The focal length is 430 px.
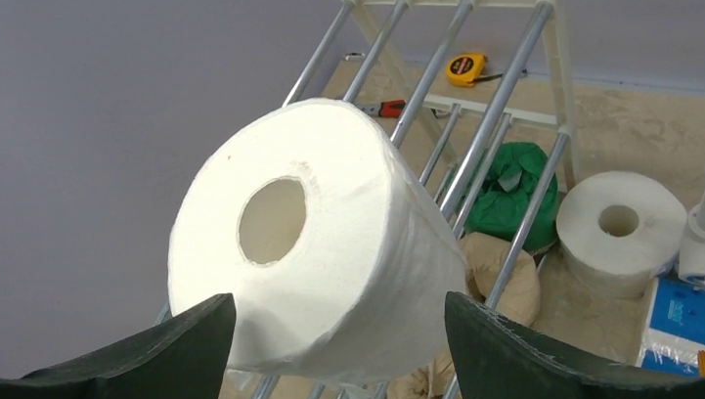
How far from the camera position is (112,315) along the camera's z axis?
2.276 feet

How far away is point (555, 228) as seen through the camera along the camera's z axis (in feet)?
1.55

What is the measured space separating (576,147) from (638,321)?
0.18m

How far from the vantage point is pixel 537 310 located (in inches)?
16.40

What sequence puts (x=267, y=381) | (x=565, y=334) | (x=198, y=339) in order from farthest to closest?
1. (x=565, y=334)
2. (x=267, y=381)
3. (x=198, y=339)

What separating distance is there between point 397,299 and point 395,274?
13 millimetres

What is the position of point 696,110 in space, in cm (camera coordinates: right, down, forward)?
(43.4, -11.3, 53.5)

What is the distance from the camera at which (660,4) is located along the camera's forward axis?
18.56 inches

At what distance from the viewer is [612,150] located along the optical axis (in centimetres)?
56.0

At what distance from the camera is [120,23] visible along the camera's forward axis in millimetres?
578

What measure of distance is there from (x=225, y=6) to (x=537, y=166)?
0.55 metres

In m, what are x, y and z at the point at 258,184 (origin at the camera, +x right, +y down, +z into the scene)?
(-0.039, -0.006, 0.176)

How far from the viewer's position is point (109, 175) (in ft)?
2.05

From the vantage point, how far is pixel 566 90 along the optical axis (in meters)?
0.35

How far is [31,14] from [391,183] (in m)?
0.58

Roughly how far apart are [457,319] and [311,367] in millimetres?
56

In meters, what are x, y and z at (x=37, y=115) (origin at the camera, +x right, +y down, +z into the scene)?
(-0.410, -0.109, 0.536)

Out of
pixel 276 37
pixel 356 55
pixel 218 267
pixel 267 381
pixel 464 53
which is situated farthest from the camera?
pixel 356 55

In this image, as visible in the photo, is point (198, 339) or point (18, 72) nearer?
point (198, 339)

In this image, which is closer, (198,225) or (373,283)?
(373,283)

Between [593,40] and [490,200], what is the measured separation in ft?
0.96

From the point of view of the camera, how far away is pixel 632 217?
0.43 m

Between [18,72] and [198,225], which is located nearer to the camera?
[198,225]
